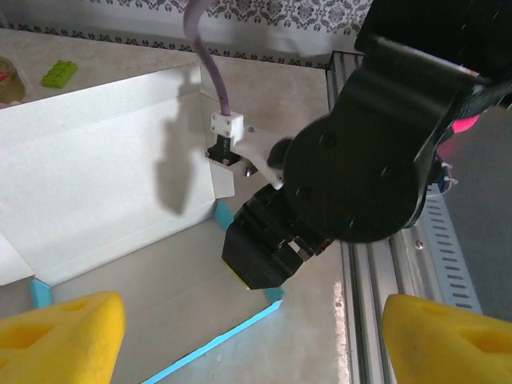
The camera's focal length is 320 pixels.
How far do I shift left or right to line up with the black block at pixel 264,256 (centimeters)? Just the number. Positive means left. -0.8
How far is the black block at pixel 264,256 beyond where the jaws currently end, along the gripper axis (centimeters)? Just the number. 11.6
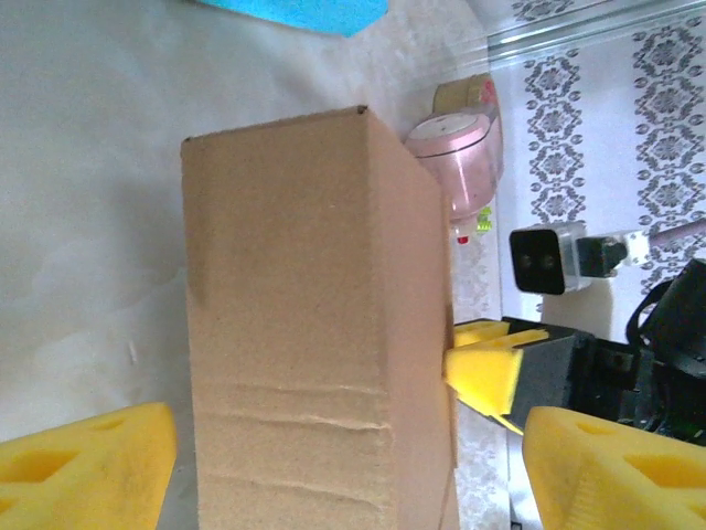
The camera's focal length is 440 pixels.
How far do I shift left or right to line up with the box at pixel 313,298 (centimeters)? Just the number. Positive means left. 0.8
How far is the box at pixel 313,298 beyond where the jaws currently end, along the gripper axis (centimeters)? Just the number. 1.8
